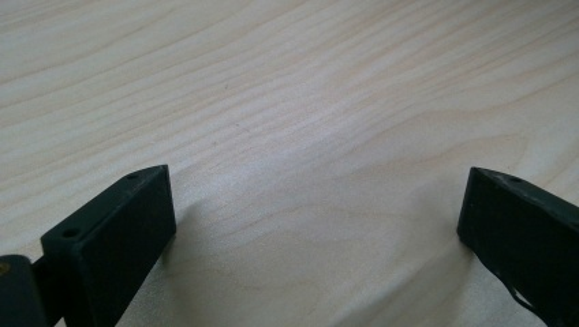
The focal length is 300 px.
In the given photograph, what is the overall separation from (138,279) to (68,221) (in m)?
0.022

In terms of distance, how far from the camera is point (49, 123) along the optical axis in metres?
0.119

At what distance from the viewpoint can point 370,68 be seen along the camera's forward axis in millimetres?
127

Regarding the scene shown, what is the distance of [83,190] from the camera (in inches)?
4.16

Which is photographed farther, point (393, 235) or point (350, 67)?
point (350, 67)

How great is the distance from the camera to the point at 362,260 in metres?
0.094

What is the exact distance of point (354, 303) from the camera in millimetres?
88

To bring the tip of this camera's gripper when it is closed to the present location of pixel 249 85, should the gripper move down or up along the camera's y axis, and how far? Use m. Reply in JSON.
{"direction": "up", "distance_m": 0.041}

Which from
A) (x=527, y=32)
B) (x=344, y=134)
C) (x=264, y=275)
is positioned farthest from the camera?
(x=527, y=32)

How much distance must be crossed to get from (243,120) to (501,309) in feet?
0.346

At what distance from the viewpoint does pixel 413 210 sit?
0.100m

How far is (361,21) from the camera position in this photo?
140 mm

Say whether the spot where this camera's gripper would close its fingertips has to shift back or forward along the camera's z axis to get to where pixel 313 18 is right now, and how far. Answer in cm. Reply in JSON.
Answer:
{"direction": "forward", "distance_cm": 2.8}

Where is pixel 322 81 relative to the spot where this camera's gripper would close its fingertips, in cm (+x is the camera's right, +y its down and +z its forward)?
(0.4, -4.2, 1.1)

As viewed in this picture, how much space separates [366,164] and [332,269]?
0.039 meters

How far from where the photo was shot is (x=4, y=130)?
11.8cm

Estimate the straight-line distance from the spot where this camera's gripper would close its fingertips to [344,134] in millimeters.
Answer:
22

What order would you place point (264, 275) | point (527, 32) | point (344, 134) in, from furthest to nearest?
point (527, 32)
point (344, 134)
point (264, 275)

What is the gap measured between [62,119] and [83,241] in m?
0.089

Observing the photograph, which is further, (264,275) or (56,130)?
(56,130)

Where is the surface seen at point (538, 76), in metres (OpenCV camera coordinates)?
(0.105, -0.037, 0.124)

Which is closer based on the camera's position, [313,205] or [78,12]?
[313,205]

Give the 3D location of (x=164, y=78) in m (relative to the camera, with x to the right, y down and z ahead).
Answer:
(-0.054, -0.037, 0.127)

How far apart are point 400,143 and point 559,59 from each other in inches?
3.39

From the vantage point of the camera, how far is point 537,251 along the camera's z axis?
0.063 m

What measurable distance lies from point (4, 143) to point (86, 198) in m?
0.045

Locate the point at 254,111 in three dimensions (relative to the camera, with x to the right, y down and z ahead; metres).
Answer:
(-0.014, -0.021, 0.119)
